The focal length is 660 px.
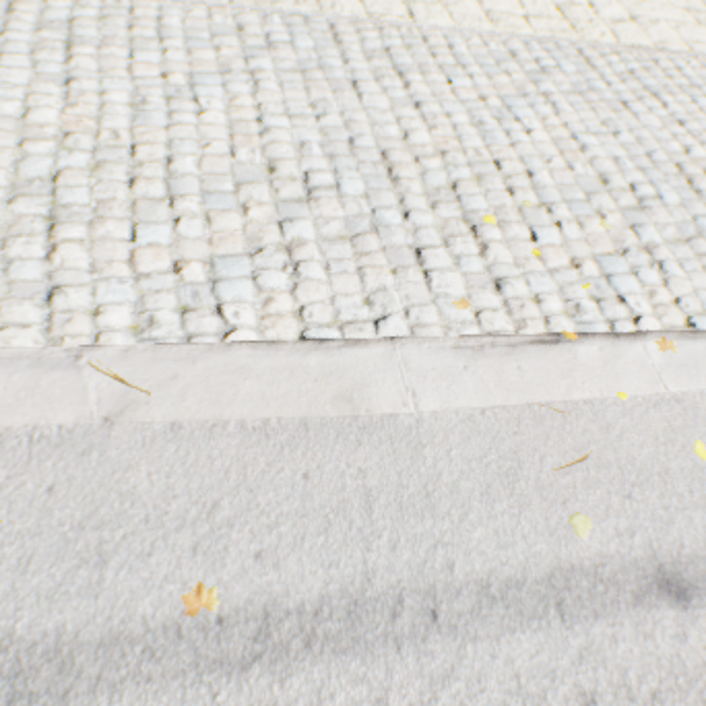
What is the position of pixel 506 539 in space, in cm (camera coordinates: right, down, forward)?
(61, 74, 253)

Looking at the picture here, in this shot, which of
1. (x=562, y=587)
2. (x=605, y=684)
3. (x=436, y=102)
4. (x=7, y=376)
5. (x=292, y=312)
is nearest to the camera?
(x=605, y=684)

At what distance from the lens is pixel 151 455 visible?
2.51 meters

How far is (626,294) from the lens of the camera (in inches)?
141

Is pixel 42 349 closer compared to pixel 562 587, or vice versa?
pixel 562 587

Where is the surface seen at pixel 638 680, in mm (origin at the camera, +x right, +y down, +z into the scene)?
(1020, 1169, 2261)

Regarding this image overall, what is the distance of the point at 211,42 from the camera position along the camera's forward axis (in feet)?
14.9

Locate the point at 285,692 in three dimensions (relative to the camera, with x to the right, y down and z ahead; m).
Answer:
(-0.21, 1.08, 2.05)

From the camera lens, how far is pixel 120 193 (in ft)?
11.0

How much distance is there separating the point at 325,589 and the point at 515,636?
2.29 feet

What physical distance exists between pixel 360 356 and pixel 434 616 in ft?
3.86

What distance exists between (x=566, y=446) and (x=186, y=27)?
3.76m

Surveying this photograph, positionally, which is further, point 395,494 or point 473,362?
point 473,362

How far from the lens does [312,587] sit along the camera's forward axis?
2.28 metres

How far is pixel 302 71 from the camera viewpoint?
4.49m

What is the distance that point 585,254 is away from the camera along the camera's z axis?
3.72 metres

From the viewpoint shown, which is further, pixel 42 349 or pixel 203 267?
pixel 203 267

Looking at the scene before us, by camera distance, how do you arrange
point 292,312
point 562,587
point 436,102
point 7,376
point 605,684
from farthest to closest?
point 436,102
point 292,312
point 7,376
point 562,587
point 605,684

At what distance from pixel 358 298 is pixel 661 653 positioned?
196cm

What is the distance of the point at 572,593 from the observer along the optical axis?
2433 millimetres

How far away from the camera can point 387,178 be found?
3.81 meters

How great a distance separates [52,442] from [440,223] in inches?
87.9

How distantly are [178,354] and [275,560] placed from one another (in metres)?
1.00
